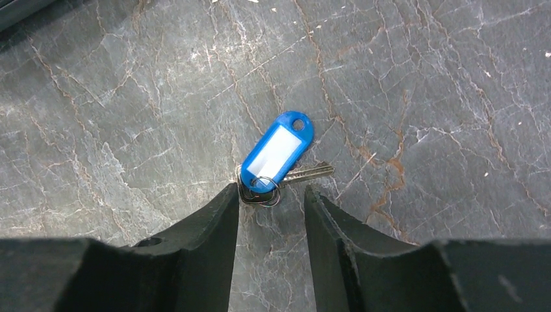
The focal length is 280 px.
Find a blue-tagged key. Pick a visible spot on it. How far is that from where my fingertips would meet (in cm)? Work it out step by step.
Where the fingertips would meet: pixel (271, 188), depth ≈ 15.0 cm
Blue-tagged key: pixel (284, 143), depth ≈ 14.8 cm
Forward = object depth − fingertip depth = 14.8 − 15.0 = -0.2 cm
Right of the fingertips ≈ 0.7 cm
Down from the fingertips ≈ -2.4 cm
Total distance = √(forward² + right² + down²) = √((-0.2)² + 0.7² + (-2.4)²) = 2.5 cm
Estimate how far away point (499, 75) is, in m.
0.137
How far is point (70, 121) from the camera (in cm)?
16.2
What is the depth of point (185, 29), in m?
0.149
